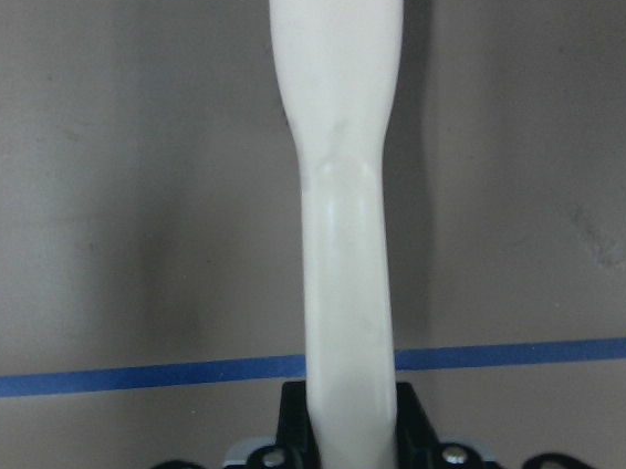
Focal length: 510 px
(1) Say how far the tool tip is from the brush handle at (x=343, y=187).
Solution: That's about 7.2 centimeters.
